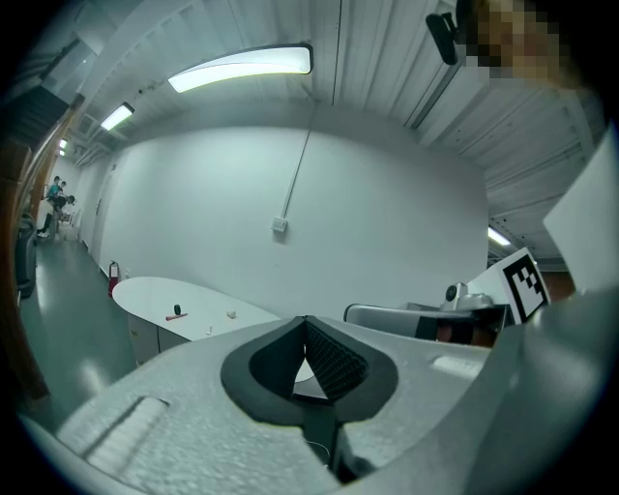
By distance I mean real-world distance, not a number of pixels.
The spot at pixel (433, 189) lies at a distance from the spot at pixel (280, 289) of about 1.491 meters.
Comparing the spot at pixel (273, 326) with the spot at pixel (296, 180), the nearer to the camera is the spot at pixel (273, 326).
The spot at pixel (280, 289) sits 0.953 meters from the camera.
